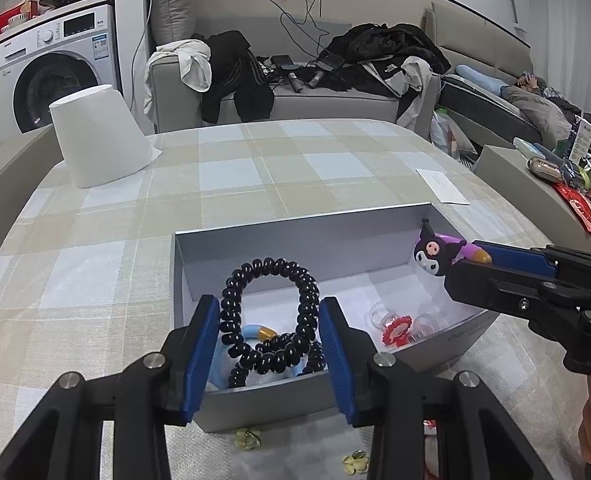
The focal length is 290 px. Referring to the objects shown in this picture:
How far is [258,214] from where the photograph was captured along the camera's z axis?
28.3cm

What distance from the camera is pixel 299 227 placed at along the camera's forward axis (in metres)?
0.178

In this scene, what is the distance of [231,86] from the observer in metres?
1.011

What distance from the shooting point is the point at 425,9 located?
4.972ft

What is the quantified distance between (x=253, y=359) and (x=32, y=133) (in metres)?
0.617

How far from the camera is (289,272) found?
0.139 metres

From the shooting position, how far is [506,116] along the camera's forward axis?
1329 mm

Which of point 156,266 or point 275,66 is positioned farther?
point 275,66

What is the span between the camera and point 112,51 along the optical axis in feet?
2.787

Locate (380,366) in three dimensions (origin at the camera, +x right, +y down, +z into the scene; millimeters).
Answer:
(25, 36, 75)

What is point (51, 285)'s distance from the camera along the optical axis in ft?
0.600

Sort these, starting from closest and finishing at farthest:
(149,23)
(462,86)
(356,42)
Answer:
1. (149,23)
2. (356,42)
3. (462,86)

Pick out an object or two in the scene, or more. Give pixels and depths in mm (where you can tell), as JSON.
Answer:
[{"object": "red flower", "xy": [398, 326], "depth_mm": 173}, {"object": "checked bench", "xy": [220, 176], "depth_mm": 336}, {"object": "black spiral hair tie", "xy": [267, 290]}, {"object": "grey box", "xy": [295, 238], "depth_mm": 183}, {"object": "pale blue bracelet", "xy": [255, 333]}]

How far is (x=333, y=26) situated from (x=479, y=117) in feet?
3.606

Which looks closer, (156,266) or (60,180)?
(156,266)

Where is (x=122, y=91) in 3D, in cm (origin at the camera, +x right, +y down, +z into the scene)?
(-74.7, -65.9, 99.7)

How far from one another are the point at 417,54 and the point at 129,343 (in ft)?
5.094

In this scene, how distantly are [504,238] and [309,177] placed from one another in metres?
0.255
